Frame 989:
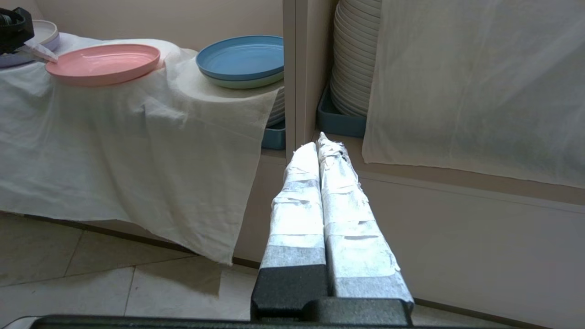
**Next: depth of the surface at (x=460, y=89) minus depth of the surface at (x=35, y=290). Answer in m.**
-0.316 m

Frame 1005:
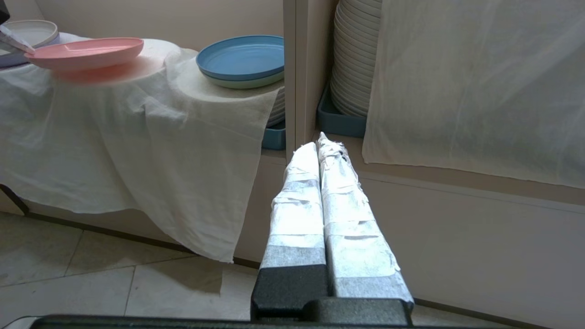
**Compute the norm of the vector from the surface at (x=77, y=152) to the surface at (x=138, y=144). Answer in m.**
0.124 m

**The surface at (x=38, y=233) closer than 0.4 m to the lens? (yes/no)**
no

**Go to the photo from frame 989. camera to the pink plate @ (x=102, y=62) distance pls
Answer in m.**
0.591 m

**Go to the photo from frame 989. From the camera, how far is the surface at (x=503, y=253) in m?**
0.496 m

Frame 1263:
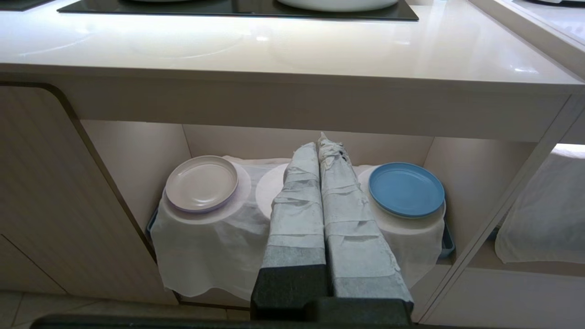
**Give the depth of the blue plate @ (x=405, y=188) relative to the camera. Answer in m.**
0.801 m

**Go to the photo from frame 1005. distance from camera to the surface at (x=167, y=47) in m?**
0.640 m

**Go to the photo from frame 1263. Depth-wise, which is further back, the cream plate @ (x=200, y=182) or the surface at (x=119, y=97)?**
the cream plate @ (x=200, y=182)

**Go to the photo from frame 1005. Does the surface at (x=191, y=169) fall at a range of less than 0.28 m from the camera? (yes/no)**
no

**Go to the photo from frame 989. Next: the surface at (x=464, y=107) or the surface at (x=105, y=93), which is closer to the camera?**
the surface at (x=464, y=107)

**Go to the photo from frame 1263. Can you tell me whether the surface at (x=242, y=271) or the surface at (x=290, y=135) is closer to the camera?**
the surface at (x=242, y=271)

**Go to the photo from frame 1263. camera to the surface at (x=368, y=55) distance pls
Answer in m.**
0.458 m

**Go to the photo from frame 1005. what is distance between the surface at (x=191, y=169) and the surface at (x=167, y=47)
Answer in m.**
0.300 m

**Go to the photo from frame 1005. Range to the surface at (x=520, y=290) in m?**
0.546 m

